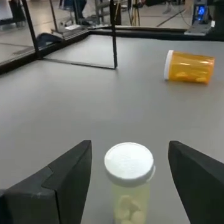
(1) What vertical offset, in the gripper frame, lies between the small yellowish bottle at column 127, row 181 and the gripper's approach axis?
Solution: 0.9 centimeters down
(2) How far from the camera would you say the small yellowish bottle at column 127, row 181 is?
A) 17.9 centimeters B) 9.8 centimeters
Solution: B
